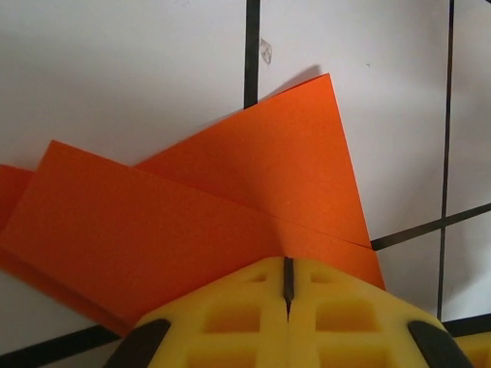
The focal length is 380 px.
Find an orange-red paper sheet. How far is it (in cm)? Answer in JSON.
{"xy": [275, 159], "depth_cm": 9.2}
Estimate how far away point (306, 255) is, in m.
0.100
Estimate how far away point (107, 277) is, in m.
0.067
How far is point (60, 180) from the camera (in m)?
0.062
